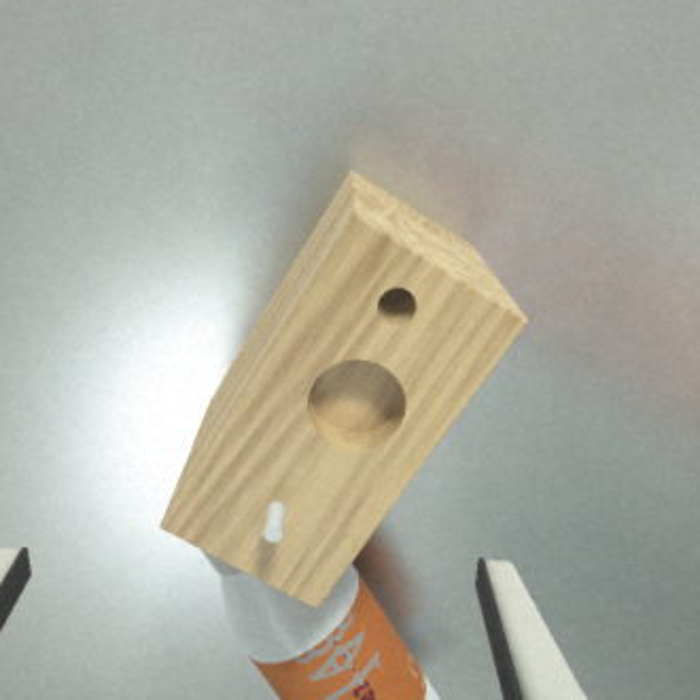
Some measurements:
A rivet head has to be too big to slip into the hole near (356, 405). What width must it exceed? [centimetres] 2.2 cm
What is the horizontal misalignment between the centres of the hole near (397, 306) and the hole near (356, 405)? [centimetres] 2.5 cm
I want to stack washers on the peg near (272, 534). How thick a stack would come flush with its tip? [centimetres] 1.0 cm
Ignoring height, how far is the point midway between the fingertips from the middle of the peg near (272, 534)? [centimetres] 2.7 cm
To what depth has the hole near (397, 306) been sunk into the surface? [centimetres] 1.4 cm
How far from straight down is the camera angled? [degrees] 20 deg
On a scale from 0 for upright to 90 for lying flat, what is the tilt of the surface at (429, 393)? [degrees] 90 deg
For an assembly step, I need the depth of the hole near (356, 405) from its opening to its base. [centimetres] 0.9 cm
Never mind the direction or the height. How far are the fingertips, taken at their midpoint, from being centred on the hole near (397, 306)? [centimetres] 3.4 cm
